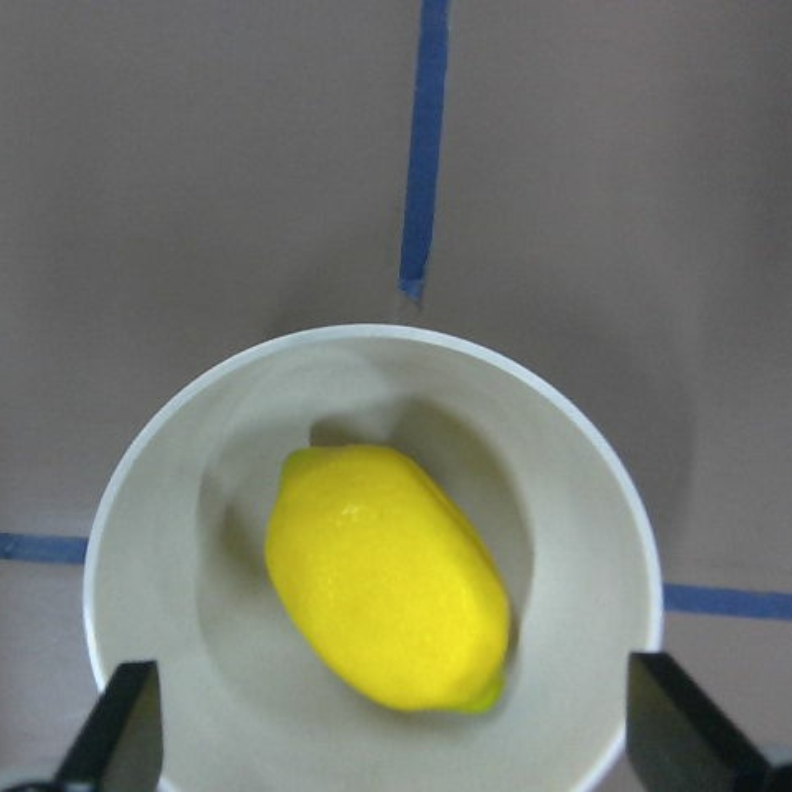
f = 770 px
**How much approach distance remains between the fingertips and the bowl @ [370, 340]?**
It's 4.1 centimetres.

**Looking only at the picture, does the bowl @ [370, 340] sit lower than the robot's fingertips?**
No.

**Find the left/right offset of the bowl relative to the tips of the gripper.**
Roughly 0.2 centimetres to the left.

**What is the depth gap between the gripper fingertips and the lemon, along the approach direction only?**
Around 5.1 centimetres to go.

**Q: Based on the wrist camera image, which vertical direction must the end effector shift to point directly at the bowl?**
Looks like up.

